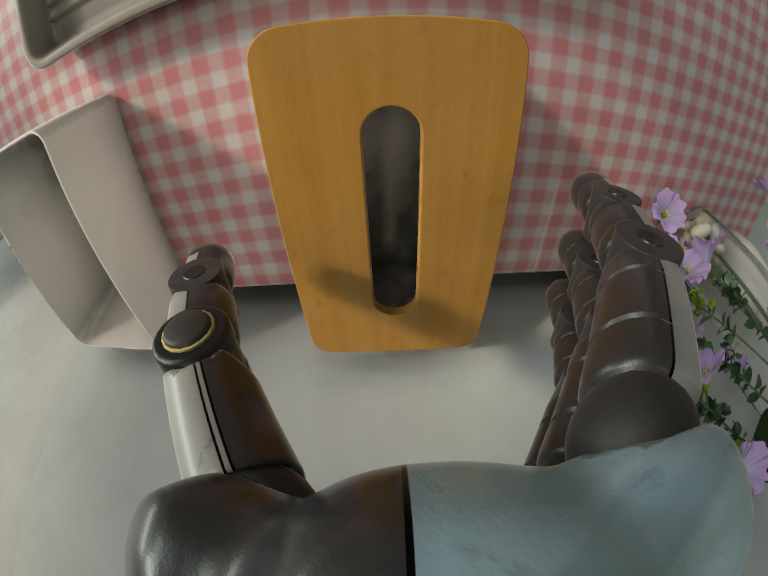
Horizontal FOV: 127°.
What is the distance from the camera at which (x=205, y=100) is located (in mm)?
214

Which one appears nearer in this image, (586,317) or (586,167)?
(586,317)

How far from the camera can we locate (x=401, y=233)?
1.003 feet

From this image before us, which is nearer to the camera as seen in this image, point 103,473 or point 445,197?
point 445,197

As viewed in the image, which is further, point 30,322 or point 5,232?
point 30,322

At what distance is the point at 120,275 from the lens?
22.4 centimetres

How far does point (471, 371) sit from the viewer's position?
289 mm

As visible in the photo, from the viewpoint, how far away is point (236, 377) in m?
0.086

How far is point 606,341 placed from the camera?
56mm

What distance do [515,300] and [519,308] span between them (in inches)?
0.46

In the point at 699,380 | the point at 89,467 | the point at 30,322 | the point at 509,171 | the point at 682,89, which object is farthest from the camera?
the point at 30,322

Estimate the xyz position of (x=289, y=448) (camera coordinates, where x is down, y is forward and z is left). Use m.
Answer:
(0.039, 0.077, 0.023)

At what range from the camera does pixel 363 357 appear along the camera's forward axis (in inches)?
12.07

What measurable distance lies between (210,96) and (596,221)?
26.3cm

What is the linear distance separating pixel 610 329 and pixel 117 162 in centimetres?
32.5

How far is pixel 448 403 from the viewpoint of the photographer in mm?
268

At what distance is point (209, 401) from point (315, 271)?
0.455 ft

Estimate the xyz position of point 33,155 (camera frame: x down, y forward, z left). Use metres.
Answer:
(-0.128, 0.192, 0.337)

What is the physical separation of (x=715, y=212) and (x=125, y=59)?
0.625 m

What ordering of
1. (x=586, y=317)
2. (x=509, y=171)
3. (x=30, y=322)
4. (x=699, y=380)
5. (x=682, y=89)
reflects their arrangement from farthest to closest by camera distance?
(x=30, y=322) > (x=682, y=89) > (x=509, y=171) > (x=586, y=317) > (x=699, y=380)

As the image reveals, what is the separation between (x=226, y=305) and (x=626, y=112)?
1.060 ft

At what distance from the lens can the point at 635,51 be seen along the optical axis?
18.0 cm

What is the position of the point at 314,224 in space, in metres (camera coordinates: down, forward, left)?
(-0.035, 0.185, 0.038)
